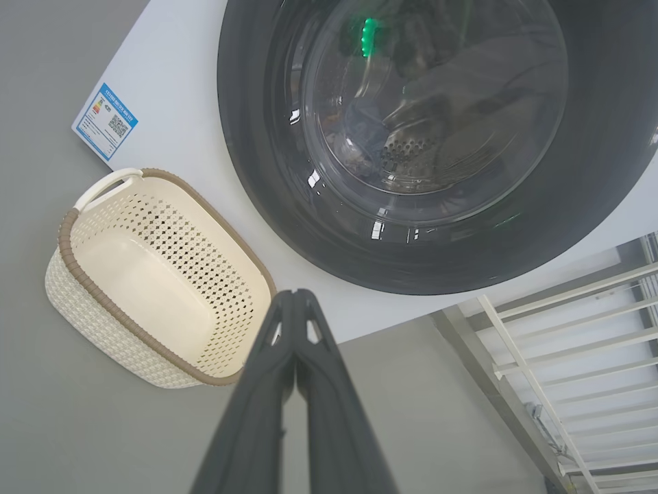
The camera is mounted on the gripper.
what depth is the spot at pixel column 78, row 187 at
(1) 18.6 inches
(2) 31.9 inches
1
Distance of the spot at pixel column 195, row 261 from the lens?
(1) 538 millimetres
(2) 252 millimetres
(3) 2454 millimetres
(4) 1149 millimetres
1
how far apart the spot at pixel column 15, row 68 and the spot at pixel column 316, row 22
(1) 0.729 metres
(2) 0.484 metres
2
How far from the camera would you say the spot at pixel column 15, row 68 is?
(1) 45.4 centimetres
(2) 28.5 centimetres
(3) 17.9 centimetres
1
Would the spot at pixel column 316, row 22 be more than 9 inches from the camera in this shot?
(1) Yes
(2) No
1
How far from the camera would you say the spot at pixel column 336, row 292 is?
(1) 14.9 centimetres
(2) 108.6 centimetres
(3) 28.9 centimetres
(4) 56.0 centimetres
4
